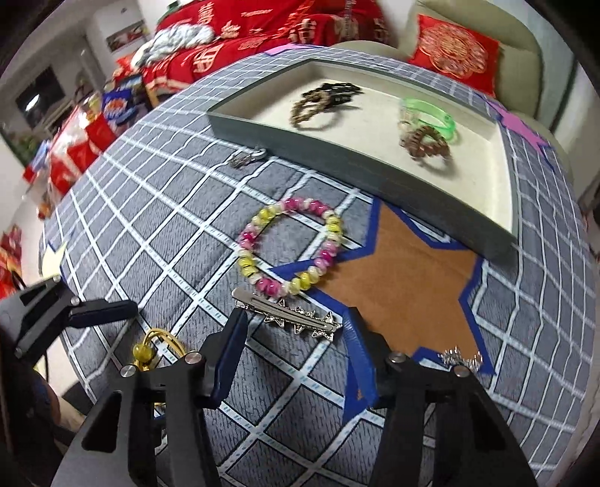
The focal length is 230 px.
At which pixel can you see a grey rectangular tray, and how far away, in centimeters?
[338, 165], 16.1 centimeters

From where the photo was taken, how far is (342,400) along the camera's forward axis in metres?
0.107

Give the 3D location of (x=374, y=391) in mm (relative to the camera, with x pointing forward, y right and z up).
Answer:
(62, 26, -44)

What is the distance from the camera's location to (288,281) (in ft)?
0.441

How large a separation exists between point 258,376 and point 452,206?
0.160 metres

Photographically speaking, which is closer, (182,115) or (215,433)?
(215,433)

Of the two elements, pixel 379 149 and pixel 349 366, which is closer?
pixel 349 366

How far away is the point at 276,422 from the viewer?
4.09 inches

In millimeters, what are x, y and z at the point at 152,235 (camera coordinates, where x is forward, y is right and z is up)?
(171, -122, 17)

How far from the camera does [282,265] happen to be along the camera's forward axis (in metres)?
0.147

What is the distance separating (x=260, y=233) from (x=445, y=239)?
13.6 centimetres

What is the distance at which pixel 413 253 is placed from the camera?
14.1 cm

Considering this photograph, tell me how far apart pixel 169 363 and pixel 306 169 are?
7.17 inches

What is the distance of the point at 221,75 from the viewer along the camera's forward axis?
0.346 m

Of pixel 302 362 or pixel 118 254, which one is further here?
pixel 118 254

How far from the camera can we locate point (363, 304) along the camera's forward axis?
0.131m

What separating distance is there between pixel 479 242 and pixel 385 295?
8.6 centimetres

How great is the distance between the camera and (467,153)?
185 mm
